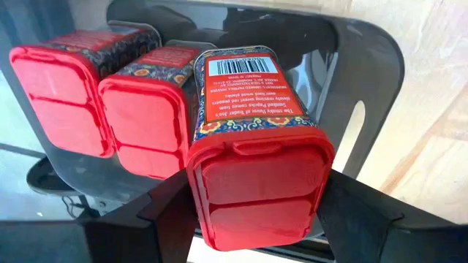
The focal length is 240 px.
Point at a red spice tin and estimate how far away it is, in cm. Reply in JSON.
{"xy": [61, 66], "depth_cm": 10.8}
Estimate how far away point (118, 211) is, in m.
0.063
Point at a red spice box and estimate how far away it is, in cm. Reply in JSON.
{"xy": [142, 92], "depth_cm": 10.8}
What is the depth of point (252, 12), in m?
0.157
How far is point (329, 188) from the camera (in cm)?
8.8
